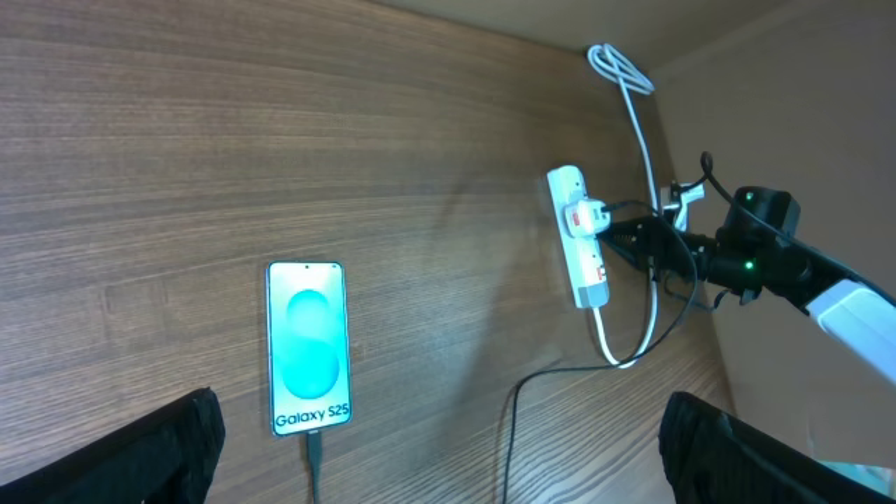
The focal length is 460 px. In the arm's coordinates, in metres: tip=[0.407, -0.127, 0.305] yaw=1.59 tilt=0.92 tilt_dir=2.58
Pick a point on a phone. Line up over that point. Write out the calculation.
Phone: at (310, 370)
Where the gripper would land: (199, 385)
Offset right in the image ~ 0.083 m
Offset up in the image ~ 0.013 m
Image right, in the arm's axes = (cos(yaw), sin(yaw)) = (cos(1.59), sin(1.59)) = (-0.019, 1.000)
Image up, in the arm's axes = (-sin(yaw), cos(yaw)) = (-1.000, -0.019)
Move = offset right * image right + offset up * image up = 0.083 * (-0.019, 1.000) + 0.013 * (-1.000, -0.019) = (-0.015, 0.083) m
Target = tip + move = (0.407, -0.127) + (-0.015, 0.083) = (0.392, -0.044) m
Distance to move = sqrt((-0.015)**2 + 0.083**2) = 0.084 m
Lined up before the move (within 0.02 m)? 0.084 >= 0.02, so no
